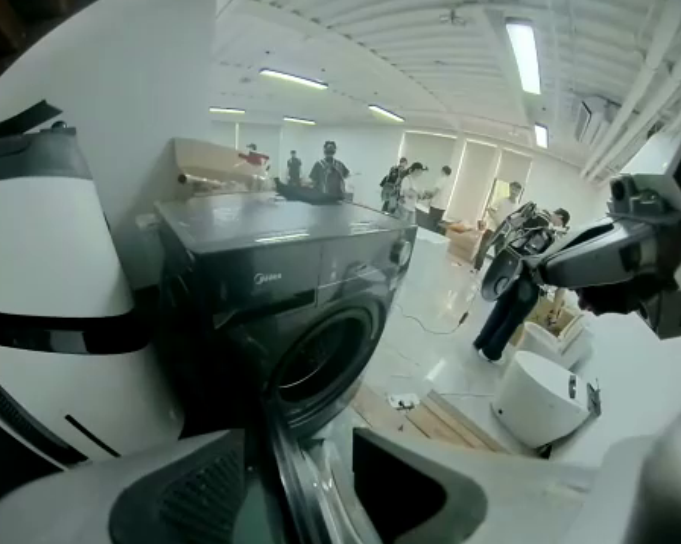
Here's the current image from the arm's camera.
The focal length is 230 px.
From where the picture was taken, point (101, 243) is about 293 millimetres away.
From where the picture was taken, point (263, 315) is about 358 millimetres away.
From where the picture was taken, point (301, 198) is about 732 millimetres away.
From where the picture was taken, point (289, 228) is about 403 millimetres away.
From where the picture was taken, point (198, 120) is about 1219 millimetres away.
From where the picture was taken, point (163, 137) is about 1082 millimetres away.
